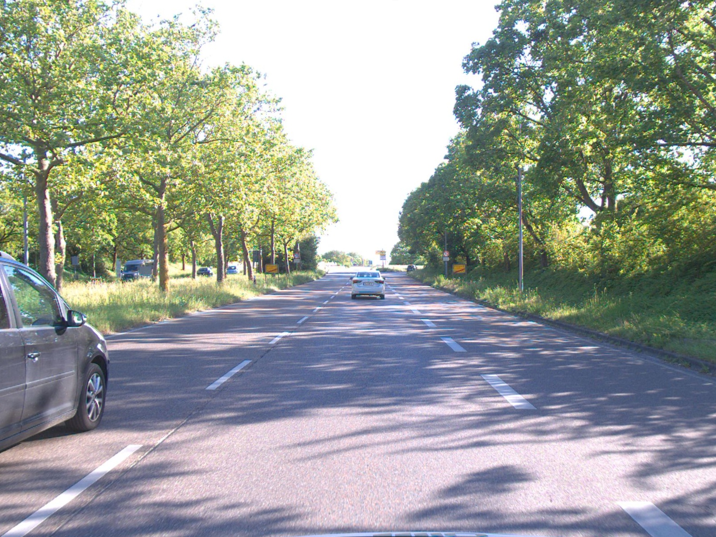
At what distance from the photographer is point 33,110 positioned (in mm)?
22363

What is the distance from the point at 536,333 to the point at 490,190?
20956mm

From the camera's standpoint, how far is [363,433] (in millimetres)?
7136

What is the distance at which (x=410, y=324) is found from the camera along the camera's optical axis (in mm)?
22237

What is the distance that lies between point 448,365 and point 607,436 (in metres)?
5.42

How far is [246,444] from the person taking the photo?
669 cm

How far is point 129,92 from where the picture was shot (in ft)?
67.9

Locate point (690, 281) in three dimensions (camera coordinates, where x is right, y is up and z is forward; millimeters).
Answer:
(10159, -380, 21614)

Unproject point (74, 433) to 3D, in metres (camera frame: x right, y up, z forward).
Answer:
(-2.52, -1.40, 6.58)

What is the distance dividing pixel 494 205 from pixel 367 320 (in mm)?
21538

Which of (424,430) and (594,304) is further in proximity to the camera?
(594,304)

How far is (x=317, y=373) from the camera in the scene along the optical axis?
11366 millimetres

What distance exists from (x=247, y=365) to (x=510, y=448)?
6.67 m

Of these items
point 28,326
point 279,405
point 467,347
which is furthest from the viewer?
point 467,347

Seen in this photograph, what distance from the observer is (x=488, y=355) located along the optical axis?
45.9ft

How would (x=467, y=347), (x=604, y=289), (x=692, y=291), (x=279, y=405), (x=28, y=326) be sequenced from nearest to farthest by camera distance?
(x=28, y=326)
(x=279, y=405)
(x=467, y=347)
(x=692, y=291)
(x=604, y=289)

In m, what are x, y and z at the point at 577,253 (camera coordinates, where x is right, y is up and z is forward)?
(10.81, 0.73, 35.06)

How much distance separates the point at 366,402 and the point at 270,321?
46.8 ft

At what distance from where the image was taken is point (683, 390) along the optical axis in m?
9.82

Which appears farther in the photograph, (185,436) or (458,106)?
(458,106)

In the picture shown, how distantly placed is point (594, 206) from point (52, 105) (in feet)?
66.7

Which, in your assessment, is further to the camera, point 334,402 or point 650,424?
point 334,402

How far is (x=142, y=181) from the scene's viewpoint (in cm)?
3425
